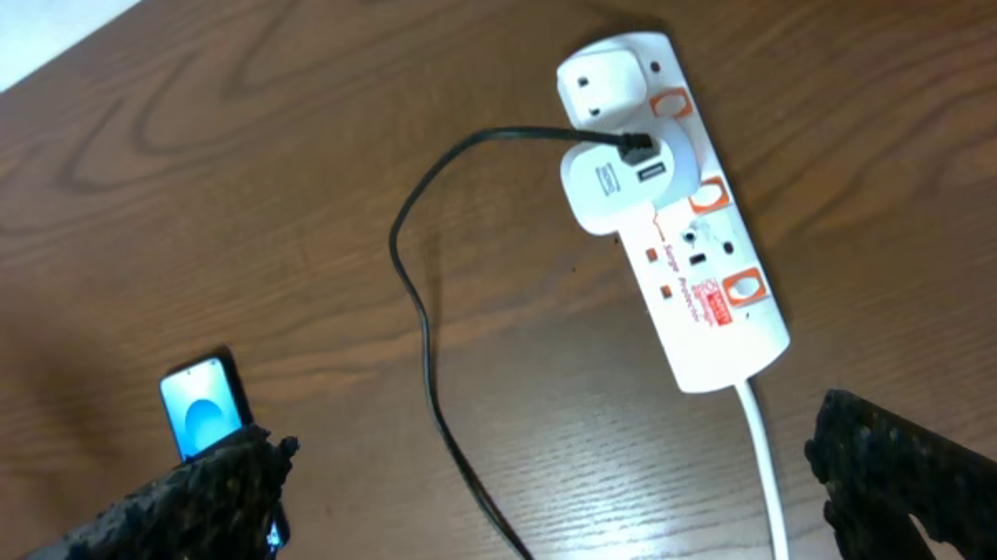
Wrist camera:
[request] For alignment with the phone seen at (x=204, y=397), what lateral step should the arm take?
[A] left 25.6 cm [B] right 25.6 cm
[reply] A
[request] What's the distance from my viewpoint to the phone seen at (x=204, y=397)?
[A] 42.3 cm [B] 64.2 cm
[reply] A
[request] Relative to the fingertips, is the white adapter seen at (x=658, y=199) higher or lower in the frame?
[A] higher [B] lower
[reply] A
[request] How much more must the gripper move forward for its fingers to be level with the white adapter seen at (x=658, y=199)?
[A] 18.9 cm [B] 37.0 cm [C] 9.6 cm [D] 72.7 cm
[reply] A
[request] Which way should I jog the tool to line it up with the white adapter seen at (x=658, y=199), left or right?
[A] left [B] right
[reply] B
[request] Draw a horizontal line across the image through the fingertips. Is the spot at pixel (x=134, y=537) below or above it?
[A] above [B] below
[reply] B
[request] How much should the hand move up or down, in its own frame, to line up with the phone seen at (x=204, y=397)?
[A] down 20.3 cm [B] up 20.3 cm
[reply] A
